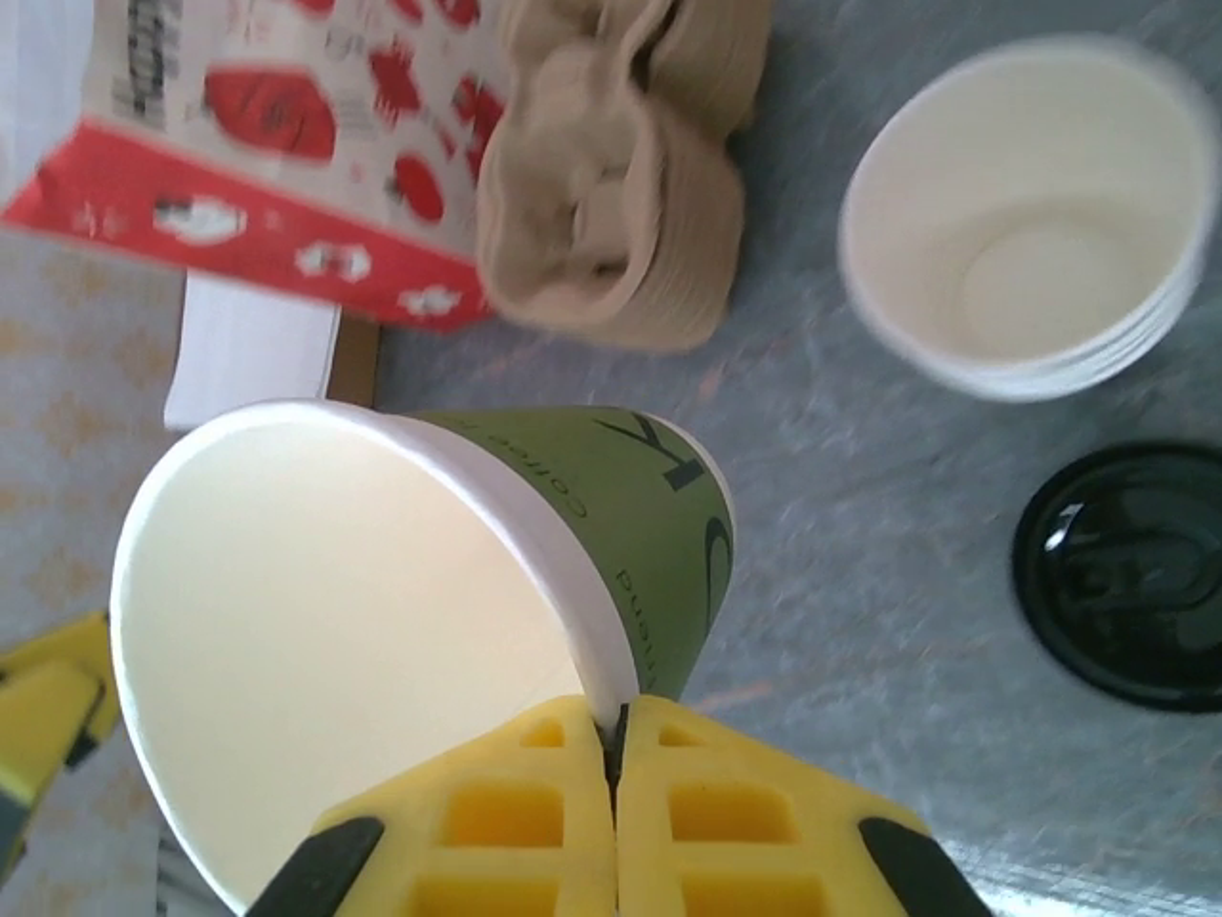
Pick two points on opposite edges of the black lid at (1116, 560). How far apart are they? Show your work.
Real size ≈ 9.0 cm
Edge pixels: (1116, 449), (1116, 694)
Size in the image = 694 - 449 = 245 px
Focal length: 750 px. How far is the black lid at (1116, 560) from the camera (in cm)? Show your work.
Depth = focal length · real size / size in the image = 750 · 9.0 / 245 = 27.6 cm
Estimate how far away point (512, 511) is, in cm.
8.6
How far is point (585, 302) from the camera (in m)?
0.329
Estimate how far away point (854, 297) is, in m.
0.380
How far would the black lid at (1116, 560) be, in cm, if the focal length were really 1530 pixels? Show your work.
Depth = focal length · real size / size in the image = 1530 · 9.0 / 245 = 56.2 cm
